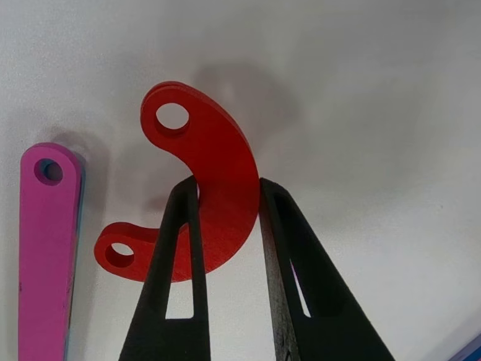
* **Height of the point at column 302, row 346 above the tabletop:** 77 mm.
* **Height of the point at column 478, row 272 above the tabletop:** 0 mm.
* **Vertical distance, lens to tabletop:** 131 mm.
